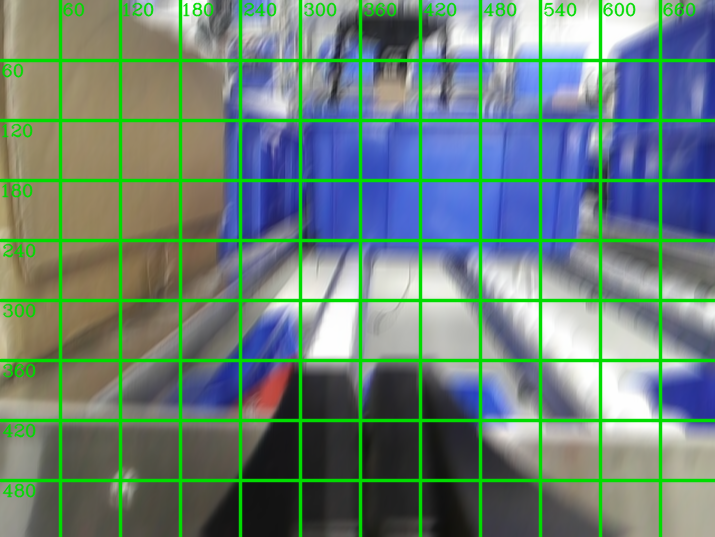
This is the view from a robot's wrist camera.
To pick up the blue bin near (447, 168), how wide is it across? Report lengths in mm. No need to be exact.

176 mm.

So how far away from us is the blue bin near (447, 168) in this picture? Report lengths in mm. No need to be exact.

655 mm.

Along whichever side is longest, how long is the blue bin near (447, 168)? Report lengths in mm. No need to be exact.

328 mm.

